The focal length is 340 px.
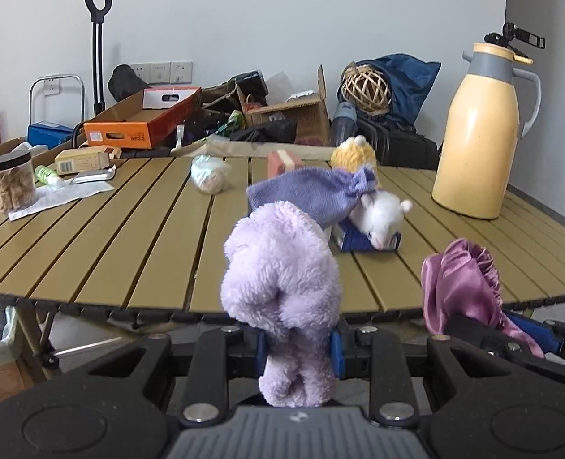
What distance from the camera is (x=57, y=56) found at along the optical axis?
1.040 meters

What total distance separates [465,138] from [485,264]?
41.3 cm

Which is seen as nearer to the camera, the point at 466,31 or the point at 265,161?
the point at 265,161

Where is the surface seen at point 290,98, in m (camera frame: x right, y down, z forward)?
(0.024, -0.450, 1.093)

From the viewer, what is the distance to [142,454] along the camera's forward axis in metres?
0.045

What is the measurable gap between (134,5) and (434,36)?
1256mm

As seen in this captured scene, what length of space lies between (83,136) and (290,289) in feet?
3.156

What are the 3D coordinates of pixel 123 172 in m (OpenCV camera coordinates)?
(-0.339, -0.122, 0.650)

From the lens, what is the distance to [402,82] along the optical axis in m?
1.075

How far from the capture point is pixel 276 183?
0.330m

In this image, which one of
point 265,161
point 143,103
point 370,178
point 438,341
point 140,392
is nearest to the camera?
point 140,392

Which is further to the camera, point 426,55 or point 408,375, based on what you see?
point 426,55

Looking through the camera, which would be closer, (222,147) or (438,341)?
(438,341)

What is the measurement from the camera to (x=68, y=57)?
3.462 feet

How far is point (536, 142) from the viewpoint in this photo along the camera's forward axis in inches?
78.42

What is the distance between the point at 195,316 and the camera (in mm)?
284

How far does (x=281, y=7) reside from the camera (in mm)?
1089

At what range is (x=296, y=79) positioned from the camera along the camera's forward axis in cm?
122.5

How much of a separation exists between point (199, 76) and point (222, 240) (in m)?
1.024

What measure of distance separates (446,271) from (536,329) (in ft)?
0.235

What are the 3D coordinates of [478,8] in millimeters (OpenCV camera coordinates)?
(898, -1045, 1108)

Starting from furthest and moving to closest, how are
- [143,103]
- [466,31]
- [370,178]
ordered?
[466,31] > [143,103] > [370,178]

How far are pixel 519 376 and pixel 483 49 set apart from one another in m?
0.592
